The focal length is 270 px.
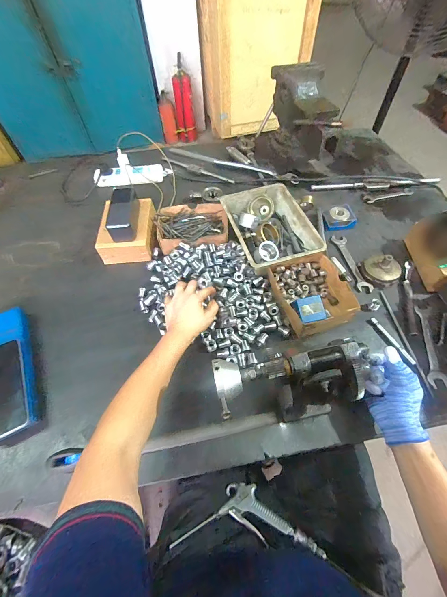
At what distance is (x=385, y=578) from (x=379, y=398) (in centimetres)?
29.3

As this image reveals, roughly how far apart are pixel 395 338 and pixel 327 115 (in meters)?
0.663

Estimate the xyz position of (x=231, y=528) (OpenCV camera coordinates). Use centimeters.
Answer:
(1.4, 39.9, 46.4)

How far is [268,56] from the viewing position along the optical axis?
1.676 m

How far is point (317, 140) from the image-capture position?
2.538ft

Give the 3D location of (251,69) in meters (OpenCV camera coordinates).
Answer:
(0.178, -1.463, 1.710)

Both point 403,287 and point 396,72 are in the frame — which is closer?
point 403,287

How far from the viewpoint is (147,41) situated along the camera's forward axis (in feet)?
5.778

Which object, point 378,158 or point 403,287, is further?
point 378,158

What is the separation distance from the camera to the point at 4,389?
1.509ft

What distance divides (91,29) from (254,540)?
8.149ft

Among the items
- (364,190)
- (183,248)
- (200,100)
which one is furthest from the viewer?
(200,100)

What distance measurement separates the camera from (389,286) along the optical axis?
58.5cm

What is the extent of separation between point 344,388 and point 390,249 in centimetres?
40.7

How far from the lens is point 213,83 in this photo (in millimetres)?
1889

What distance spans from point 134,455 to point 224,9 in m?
2.107

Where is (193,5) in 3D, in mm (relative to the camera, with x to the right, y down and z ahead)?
(-186, -1825, 1667)

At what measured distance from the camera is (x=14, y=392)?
1.493 feet

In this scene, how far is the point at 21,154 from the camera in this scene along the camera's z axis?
208.2cm

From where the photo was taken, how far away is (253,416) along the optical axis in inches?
18.01

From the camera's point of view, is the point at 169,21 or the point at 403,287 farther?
the point at 169,21

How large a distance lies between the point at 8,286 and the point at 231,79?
6.137 ft

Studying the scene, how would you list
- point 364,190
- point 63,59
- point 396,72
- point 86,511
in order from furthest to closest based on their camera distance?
point 63,59, point 396,72, point 364,190, point 86,511
